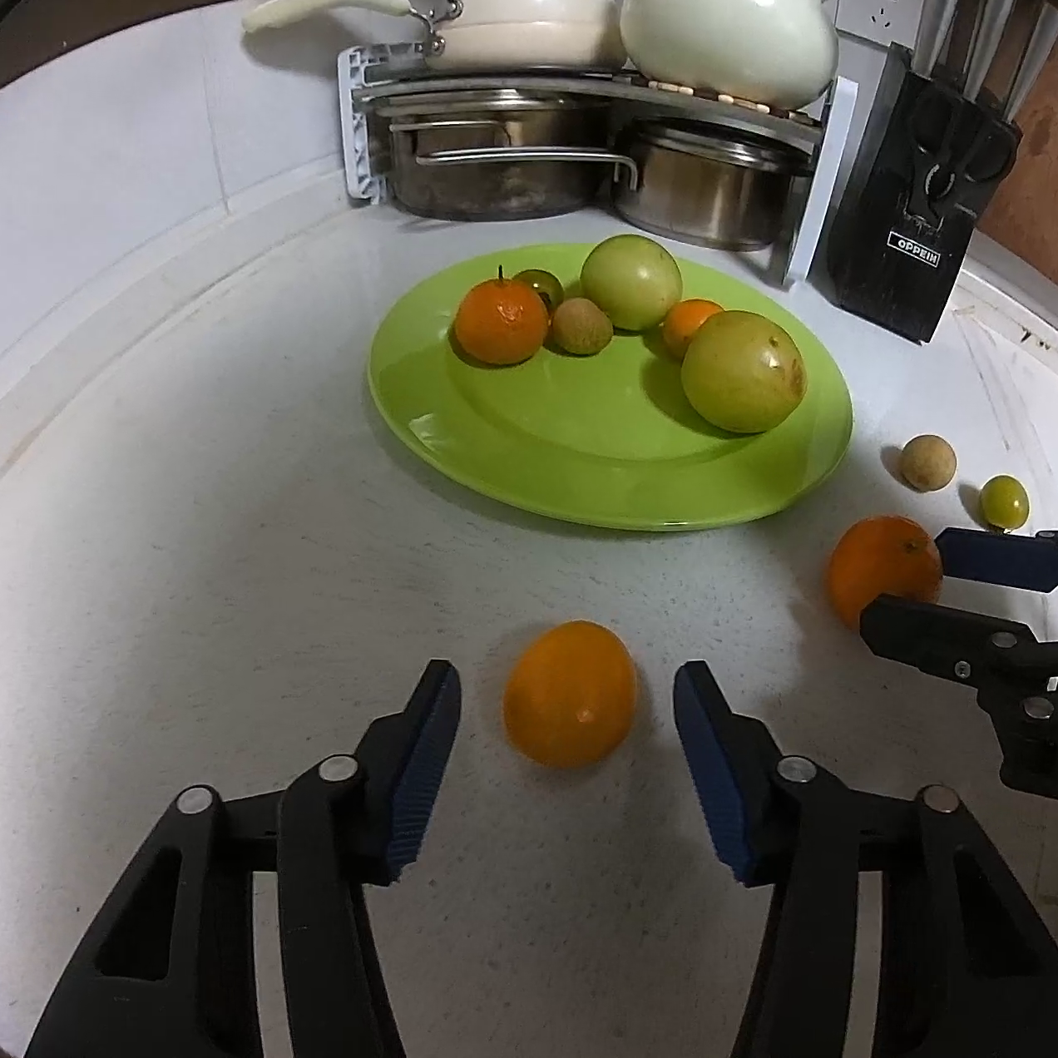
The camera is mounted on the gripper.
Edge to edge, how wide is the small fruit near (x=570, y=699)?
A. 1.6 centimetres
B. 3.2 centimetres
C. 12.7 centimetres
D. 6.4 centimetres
B. 3.2 centimetres

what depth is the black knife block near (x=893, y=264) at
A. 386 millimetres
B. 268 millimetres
B. 268 millimetres

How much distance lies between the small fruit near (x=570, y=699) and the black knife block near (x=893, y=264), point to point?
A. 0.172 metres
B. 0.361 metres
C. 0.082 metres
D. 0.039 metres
B. 0.361 metres

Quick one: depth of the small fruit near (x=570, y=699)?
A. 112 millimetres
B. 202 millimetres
A. 112 millimetres

